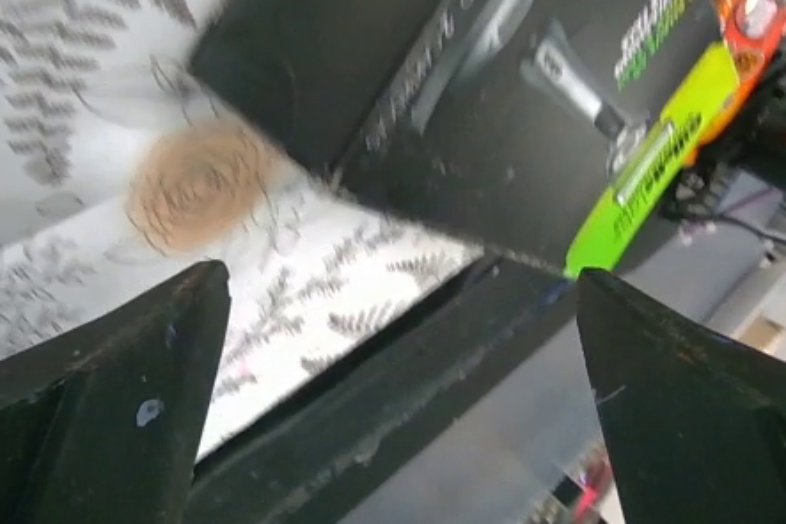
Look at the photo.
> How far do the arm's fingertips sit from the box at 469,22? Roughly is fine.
approximately 6 centimeters
